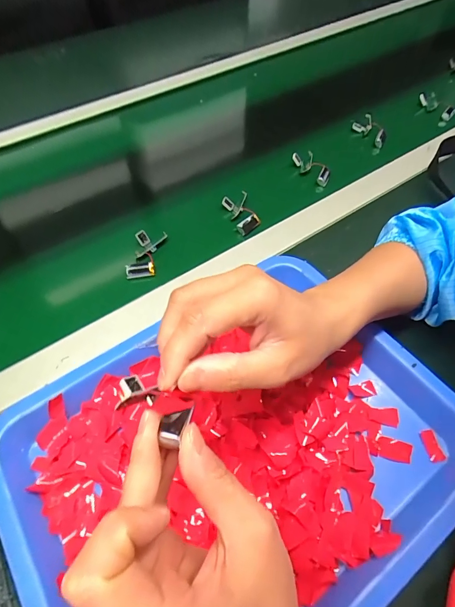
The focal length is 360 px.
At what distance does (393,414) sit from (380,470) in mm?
51

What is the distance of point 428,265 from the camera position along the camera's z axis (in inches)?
11.63

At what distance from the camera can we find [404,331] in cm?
35.2

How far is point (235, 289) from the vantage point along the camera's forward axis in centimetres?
19.5

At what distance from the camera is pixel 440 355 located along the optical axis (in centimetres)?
33.8

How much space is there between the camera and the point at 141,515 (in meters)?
0.134

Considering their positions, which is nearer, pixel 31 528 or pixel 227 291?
pixel 227 291

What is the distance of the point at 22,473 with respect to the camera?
277mm

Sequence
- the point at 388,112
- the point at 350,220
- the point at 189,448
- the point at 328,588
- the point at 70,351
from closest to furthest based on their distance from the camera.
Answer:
the point at 189,448
the point at 328,588
the point at 70,351
the point at 350,220
the point at 388,112

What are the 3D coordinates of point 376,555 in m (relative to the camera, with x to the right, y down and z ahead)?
(0.101, 0.171, 0.238)

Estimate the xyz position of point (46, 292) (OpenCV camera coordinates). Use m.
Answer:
(-0.693, -0.042, 1.377)

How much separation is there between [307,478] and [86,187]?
138.7 centimetres

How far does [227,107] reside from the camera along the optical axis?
101.7cm

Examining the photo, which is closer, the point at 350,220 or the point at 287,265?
the point at 287,265

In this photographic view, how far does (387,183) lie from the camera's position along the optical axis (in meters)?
0.503

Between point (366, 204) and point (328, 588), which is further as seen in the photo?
point (366, 204)

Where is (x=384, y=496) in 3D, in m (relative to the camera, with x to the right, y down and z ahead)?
(0.121, 0.149, 0.269)

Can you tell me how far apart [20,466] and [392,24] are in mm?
1175

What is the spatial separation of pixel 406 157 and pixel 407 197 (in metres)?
0.086

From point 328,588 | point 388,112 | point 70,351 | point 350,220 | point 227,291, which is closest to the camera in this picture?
point 227,291

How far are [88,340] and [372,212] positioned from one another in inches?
14.83

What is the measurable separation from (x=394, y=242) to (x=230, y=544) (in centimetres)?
27.0

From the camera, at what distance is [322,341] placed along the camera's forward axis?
218 millimetres
